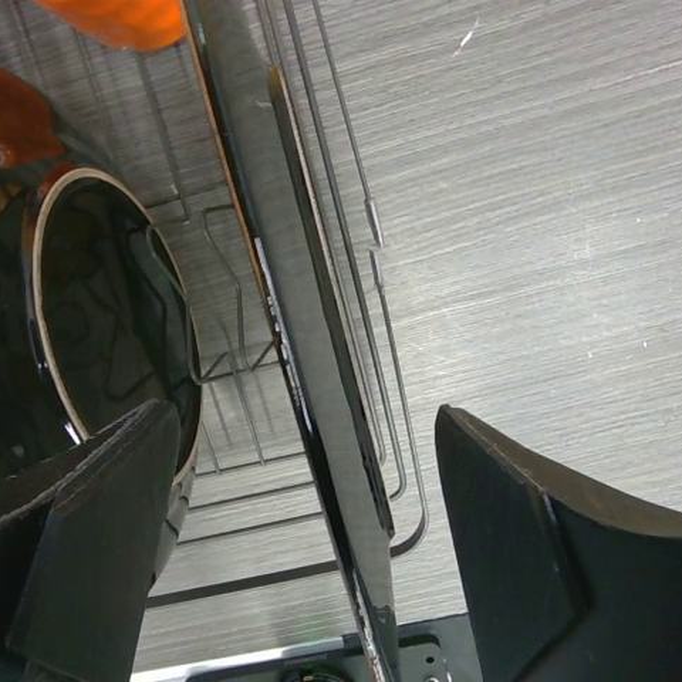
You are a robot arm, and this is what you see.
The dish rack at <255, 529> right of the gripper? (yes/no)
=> no
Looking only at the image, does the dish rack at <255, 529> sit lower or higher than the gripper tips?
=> In the image, the dish rack at <255, 529> appears lower than the gripper tips.
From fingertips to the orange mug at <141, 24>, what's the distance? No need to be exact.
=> It's 0.22 m.
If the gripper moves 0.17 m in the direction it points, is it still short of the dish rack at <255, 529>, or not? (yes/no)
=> no
